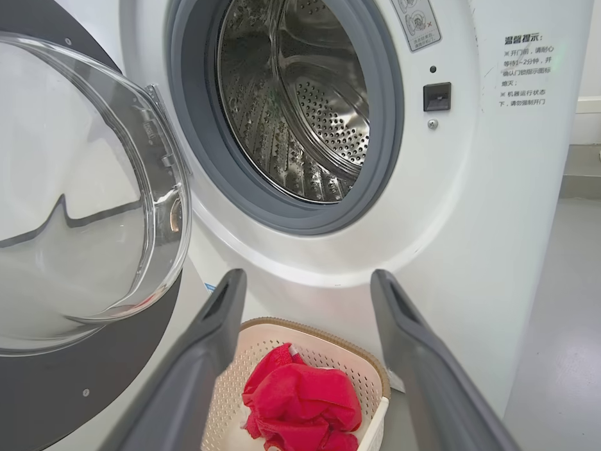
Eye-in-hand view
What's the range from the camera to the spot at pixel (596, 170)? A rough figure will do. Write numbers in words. Ninety-seven centimetres.
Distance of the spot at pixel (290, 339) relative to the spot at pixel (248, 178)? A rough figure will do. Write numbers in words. Thirty-one centimetres.
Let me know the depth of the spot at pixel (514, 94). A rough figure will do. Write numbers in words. Twenty-five centimetres.
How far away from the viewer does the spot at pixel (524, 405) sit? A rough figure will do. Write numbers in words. Fifty centimetres.
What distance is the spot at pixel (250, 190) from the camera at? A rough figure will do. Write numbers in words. Fifty-seven centimetres.
